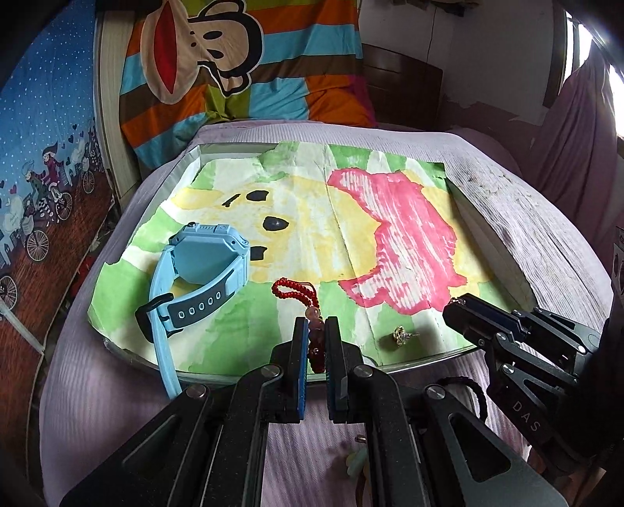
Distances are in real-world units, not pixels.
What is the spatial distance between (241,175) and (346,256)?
14.9 cm

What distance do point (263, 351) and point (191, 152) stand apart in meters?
0.224

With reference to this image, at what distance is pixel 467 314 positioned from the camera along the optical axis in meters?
0.127

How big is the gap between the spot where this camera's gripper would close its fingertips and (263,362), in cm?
3.7

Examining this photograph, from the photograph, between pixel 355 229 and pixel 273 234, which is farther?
pixel 355 229

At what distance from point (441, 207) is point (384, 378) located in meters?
0.273

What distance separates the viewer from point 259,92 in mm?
889

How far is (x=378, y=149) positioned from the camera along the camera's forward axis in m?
0.322

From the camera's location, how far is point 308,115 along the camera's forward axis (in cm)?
92.8

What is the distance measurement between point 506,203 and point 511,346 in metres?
0.338

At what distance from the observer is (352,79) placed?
3.313ft

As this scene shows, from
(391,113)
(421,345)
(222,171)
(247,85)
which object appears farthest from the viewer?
(391,113)

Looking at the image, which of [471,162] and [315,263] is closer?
[315,263]

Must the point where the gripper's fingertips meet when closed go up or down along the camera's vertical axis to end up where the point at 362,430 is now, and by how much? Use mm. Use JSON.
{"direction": "down", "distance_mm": 60}

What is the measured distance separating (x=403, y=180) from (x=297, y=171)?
0.450 feet

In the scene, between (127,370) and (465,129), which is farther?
(465,129)

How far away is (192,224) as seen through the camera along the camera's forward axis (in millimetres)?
131

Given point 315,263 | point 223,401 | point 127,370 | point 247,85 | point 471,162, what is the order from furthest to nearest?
point 247,85 > point 471,162 > point 315,263 > point 127,370 > point 223,401

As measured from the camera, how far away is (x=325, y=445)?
102 millimetres

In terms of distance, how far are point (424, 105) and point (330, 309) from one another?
174.6 centimetres

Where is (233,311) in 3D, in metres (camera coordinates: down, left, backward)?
(0.031, 0.051, -0.146)

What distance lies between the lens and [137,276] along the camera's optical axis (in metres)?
0.124

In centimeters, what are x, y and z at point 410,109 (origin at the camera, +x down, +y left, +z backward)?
(-103.5, -65.8, -128.1)

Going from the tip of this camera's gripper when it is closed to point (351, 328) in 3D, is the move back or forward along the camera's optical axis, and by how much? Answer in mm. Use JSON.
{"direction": "forward", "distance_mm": 22}

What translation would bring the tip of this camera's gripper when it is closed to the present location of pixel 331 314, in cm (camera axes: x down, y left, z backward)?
(-0.1, -1.2, -2.6)

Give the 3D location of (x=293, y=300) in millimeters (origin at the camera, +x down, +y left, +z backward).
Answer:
(25, 13, -158)

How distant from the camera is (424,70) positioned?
3.560 feet
